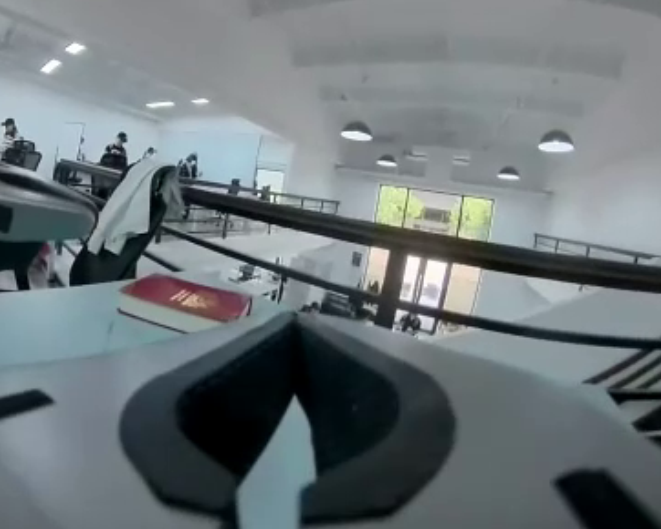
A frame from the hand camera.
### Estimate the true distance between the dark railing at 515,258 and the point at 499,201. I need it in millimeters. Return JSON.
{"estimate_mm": 5209}

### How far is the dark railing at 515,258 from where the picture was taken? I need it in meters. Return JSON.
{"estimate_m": 0.746}

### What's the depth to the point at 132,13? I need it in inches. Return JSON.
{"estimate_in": 61.5}

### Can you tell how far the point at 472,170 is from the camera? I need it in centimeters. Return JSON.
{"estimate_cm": 504.1}

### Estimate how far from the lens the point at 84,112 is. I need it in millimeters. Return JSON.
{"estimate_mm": 3126}

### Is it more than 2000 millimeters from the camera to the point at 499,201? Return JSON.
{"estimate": true}

